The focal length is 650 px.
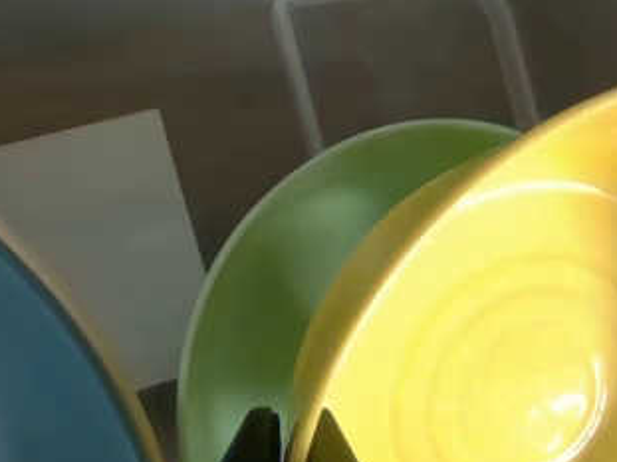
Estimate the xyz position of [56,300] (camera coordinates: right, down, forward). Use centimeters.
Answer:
(-4.4, 1.2, 11.1)

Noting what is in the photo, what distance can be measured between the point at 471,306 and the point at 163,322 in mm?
90

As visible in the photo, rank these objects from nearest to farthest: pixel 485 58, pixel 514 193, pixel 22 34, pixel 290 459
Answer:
pixel 290 459 < pixel 514 193 < pixel 22 34 < pixel 485 58

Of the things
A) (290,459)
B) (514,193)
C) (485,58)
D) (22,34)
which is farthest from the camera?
(485,58)

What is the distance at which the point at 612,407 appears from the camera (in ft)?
0.434

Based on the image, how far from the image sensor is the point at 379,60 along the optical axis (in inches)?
7.75

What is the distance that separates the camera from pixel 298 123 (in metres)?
0.188

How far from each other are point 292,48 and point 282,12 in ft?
0.036

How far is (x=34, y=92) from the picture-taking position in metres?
0.169

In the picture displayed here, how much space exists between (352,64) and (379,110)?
0.053 feet

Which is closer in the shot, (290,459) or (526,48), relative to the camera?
(290,459)

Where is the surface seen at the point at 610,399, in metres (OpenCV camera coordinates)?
(0.061, 0.034, 0.132)

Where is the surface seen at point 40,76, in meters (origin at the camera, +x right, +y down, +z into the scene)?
(-0.072, -0.041, 0.169)

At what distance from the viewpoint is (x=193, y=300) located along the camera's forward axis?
17.8cm

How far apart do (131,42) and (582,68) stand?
149 millimetres

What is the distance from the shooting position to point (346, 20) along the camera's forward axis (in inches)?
7.63

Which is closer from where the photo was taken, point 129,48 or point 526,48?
point 129,48

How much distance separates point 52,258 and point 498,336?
4.46 inches

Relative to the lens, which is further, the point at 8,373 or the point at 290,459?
the point at 8,373

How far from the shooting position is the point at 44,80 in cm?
17.0

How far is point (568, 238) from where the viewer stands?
0.399 feet

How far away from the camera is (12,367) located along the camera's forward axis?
12.2cm

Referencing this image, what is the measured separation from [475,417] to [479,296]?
0.079 feet
